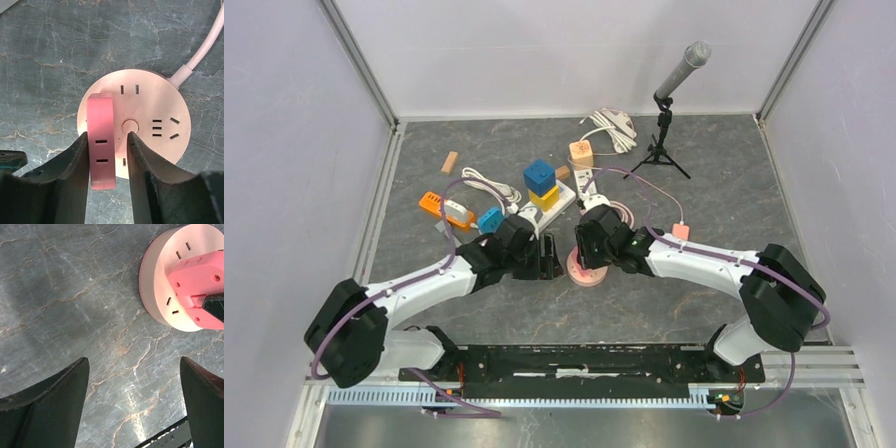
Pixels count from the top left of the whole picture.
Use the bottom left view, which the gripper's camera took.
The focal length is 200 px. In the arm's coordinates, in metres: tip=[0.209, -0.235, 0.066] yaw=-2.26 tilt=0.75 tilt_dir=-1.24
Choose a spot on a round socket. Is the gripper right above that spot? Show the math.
Round socket: at (157, 276)
Going straight down, the gripper lands at: (107, 341)
Error right in the picture ≈ 0.036 m
Error up in the picture ≈ 0.062 m
Picture right, in the arm's axes = (cos(yaw), sin(yaw)) = (cos(-2.26), sin(-2.26)) = (-0.636, -0.772)
Picture up, in the arm's axes = (-sin(yaw), cos(yaw)) = (0.772, -0.636)
Move = error right * picture right + error up * picture up = 0.036 * (-0.636, -0.772) + 0.062 * (0.772, -0.636) = (0.025, -0.067) m
New position = tip + move = (0.209, -0.235) + (0.025, -0.067) = (0.234, -0.302) m
Distance to move = sqrt(0.025^2 + (-0.067)^2) = 0.072 m
Lined up (within 0.02 m)? 0.072 >= 0.02, so no
